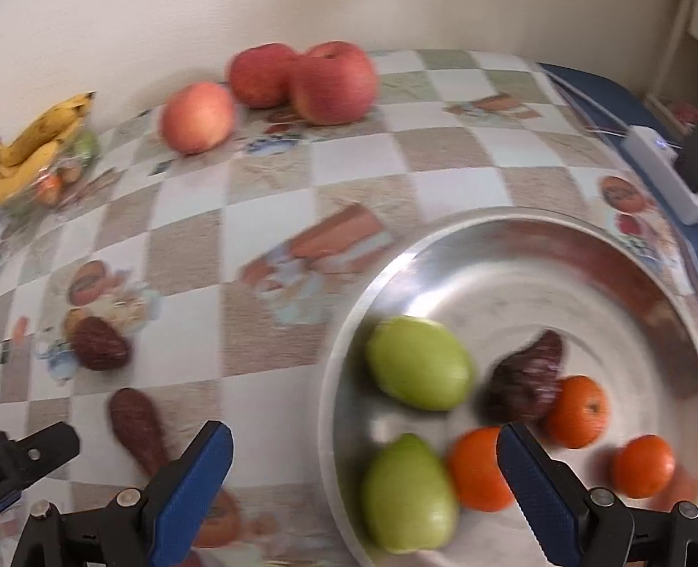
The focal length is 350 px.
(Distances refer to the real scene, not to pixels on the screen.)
* **distance between the spot at (598,296) and the spot at (420,397):** 134 mm
* **farther item, the spot at (465,325) vs the spot at (420,397):** The spot at (465,325)
* **extra camera distance the spot at (481,128) compared to the spot at (185,417):** 92 mm
* **camera range to the spot at (258,260):** 210 mm
* **point-to-point distance the spot at (465,325)–the spot at (481,128):** 181 mm
* **range to the spot at (552,516):** 60 mm
